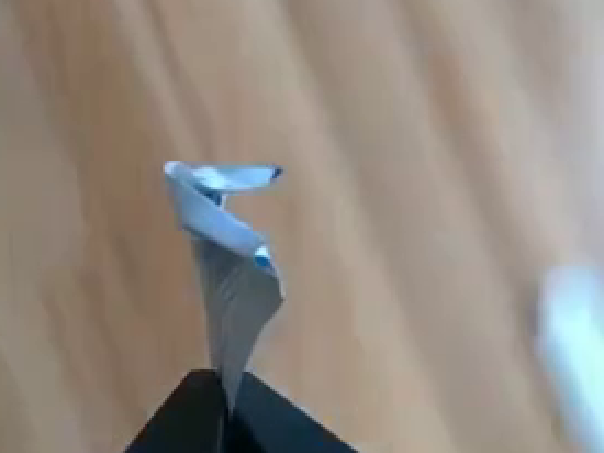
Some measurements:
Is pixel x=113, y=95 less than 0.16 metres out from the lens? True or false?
False

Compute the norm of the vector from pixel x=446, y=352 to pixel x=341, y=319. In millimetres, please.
46 millimetres

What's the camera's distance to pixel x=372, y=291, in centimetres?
27.0 centimetres

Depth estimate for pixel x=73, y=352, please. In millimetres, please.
221 millimetres

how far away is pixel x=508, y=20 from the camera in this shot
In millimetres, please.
309 millimetres

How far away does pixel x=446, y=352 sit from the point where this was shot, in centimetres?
28.1 centimetres

